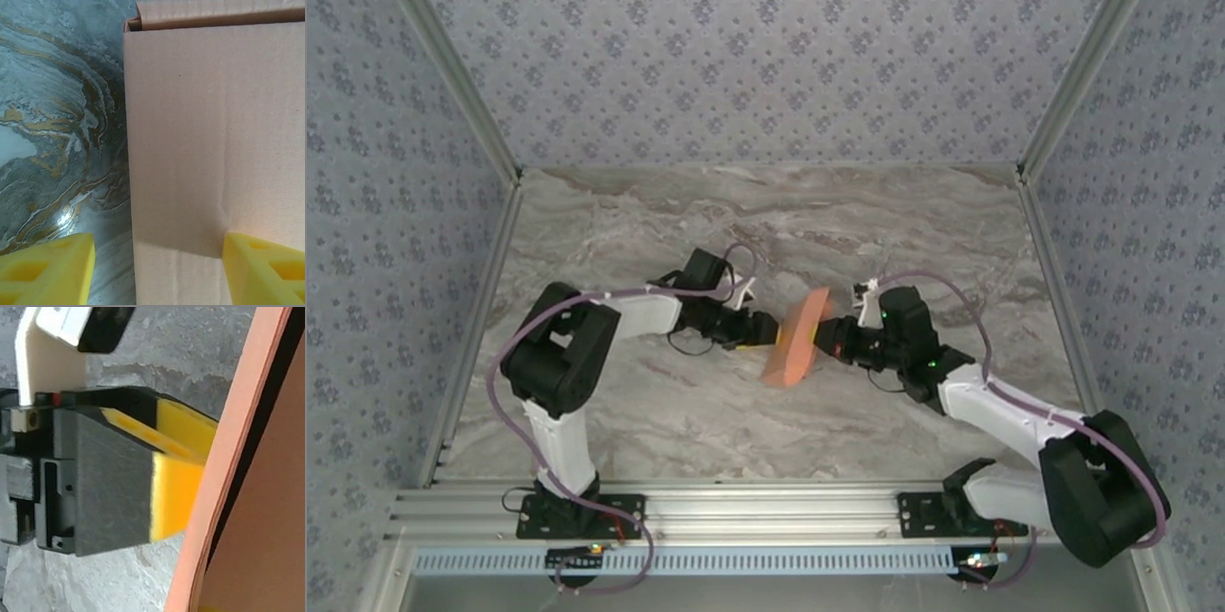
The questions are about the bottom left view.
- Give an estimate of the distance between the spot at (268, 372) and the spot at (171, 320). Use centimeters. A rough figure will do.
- Around 29 centimeters.
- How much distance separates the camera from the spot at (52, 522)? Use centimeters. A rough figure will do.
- The spot at (52, 522) sits about 19 centimeters away.
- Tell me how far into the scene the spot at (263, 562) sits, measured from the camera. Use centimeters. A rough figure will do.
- 9 centimeters, roughly.
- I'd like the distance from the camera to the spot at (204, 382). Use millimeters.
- It's about 295 millimeters away.
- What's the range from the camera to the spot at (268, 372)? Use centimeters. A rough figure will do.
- 7 centimeters, roughly.
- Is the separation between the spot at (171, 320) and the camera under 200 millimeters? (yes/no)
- No.
